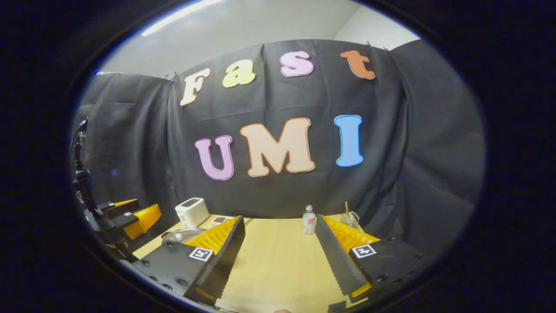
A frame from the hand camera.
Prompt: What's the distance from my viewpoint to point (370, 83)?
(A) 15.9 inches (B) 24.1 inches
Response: (B)

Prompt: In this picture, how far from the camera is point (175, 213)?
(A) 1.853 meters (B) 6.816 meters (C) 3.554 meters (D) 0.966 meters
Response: (D)

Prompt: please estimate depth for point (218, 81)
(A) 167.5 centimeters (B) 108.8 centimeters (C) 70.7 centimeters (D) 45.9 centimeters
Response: (C)

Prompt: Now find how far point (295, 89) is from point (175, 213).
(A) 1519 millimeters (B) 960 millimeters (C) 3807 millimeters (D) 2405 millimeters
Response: (A)

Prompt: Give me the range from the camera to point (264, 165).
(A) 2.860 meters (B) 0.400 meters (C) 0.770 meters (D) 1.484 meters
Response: (C)

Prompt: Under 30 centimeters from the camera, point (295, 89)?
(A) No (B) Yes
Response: (A)

